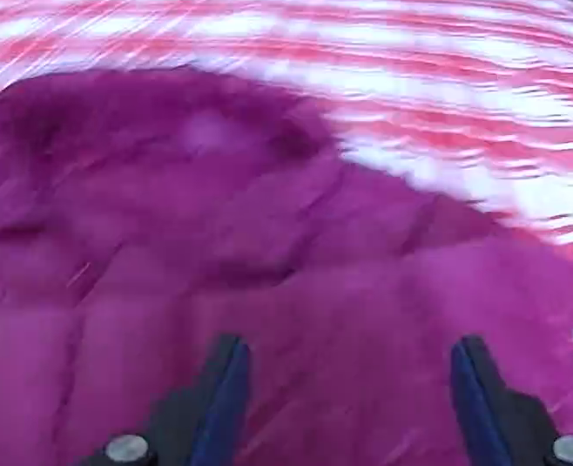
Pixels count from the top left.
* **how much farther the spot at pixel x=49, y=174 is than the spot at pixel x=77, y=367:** 3.6 inches
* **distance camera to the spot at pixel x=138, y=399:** 7.0 inches
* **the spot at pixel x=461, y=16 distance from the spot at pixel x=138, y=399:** 25.1 inches
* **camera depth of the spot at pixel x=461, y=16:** 25.0 inches
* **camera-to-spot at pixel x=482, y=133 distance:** 14.7 inches
